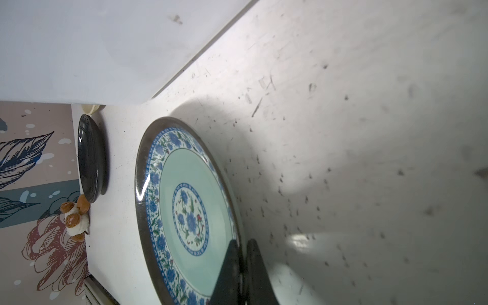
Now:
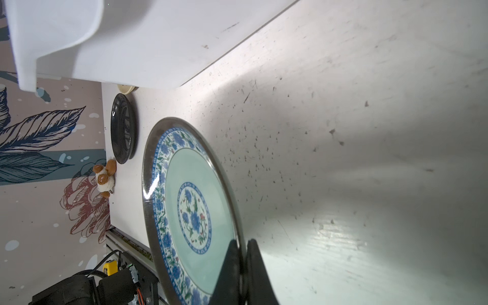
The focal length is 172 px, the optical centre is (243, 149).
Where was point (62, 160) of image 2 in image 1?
[24, 199]
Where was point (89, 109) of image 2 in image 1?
[59, 134]
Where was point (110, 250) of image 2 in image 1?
[90, 303]
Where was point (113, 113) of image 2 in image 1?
[79, 139]
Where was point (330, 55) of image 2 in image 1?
out of view
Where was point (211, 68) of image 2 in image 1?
[194, 67]
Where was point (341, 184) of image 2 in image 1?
out of view
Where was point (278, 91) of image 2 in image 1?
[321, 90]
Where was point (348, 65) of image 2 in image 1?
out of view
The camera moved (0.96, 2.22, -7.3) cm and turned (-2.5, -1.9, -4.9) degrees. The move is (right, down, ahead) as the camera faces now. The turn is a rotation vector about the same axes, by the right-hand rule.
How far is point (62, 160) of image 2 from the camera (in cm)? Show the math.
Same point in image 1: (24, 199)
Lens distortion: small
Without the rotation = (24, 199) rotated by (2.5, 1.9, 4.9) degrees = (37, 172)
Parallax in x = 37 - 62 = -25 px
Pixels from centre = 37 - 243 = -206 px
Depth = (focal length * move right - pixels from centre * move ahead) / parallax = (172 * 0.96 - (-206) * (-7.3)) / (-25) = (165.12 - 1503.8) / (-25) = -1338.68 / (-25) = 53.5 cm
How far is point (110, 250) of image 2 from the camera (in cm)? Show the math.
Same point in image 1: (90, 303)
Lens distortion: small, but non-square pixels can throw off triangulation
Depth by eye: about 56.3 cm
